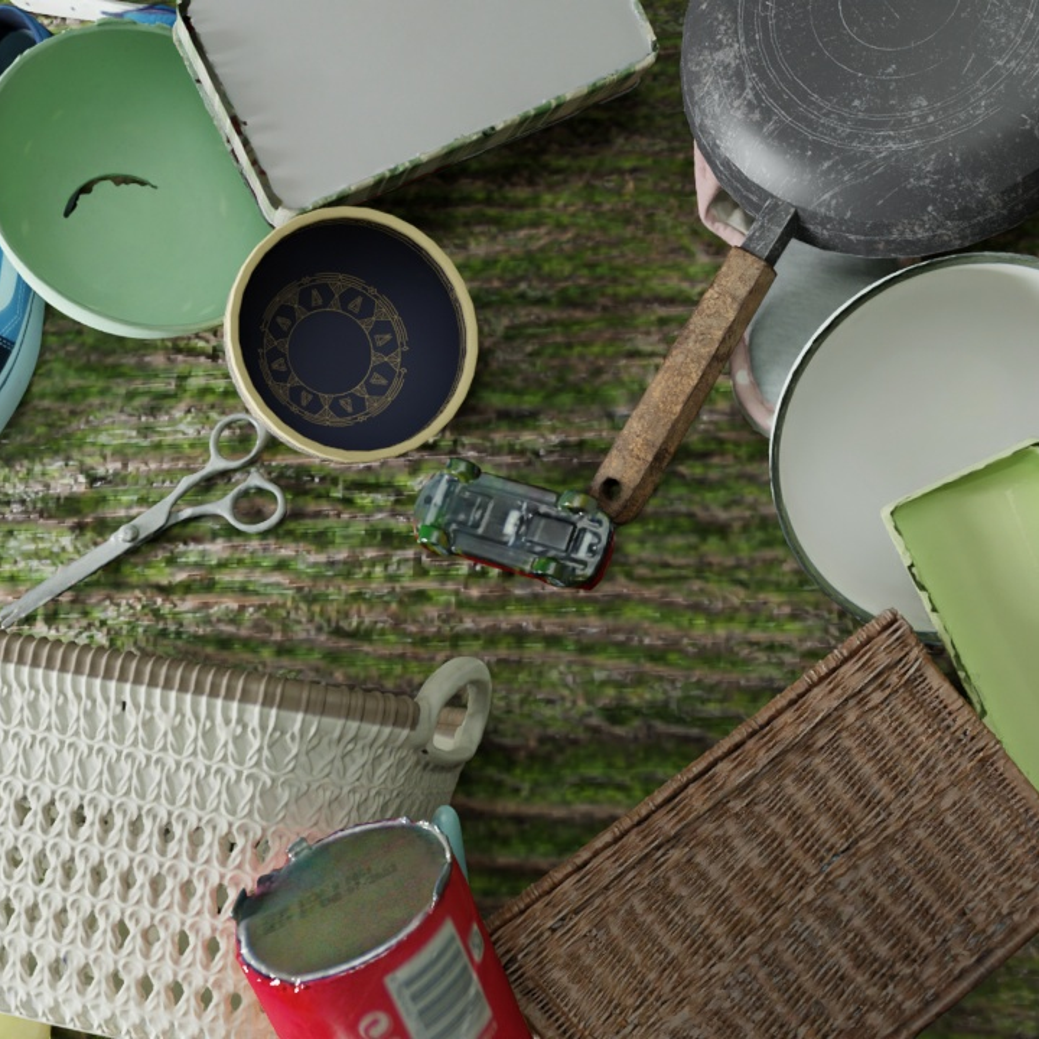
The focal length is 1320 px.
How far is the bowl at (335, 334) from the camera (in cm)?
60.8
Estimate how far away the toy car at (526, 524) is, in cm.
58.5
